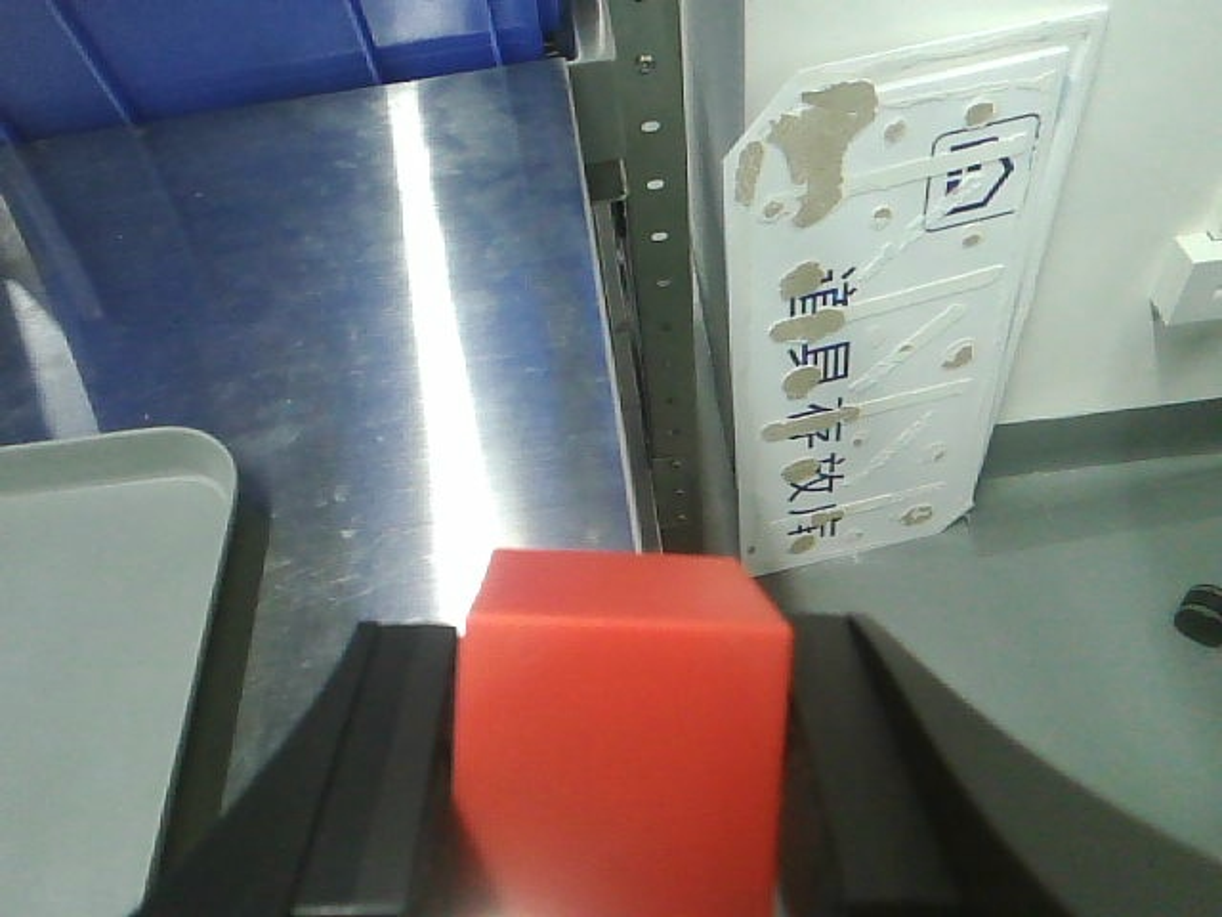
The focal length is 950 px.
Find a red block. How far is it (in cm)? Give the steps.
Pixel: (621, 702)
Edge pixels: (457, 731), (781, 742)
Size in pixels = sqrt((781 - 457)^2 + (742 - 731)^2) = 324 px
True size: about 3.1 cm
Distance from the camera = focal length * true size / size in pixels = 950 * 3.1 / 324 = 9.1 cm
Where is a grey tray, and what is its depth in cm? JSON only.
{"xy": [111, 520], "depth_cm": 33.0}
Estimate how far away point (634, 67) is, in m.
0.658
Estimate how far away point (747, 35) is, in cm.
73.2
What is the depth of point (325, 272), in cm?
41.4
